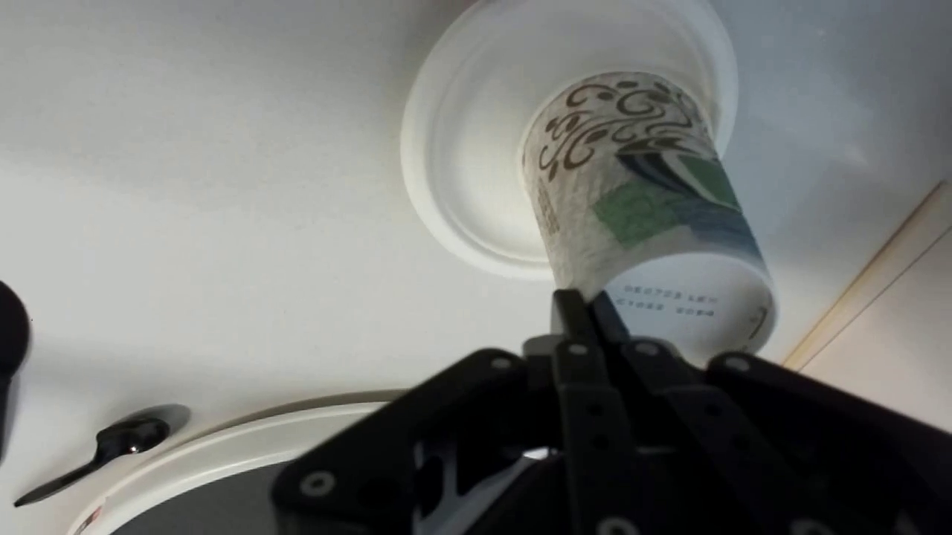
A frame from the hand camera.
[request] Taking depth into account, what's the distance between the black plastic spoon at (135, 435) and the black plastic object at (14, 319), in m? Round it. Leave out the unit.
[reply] 0.09
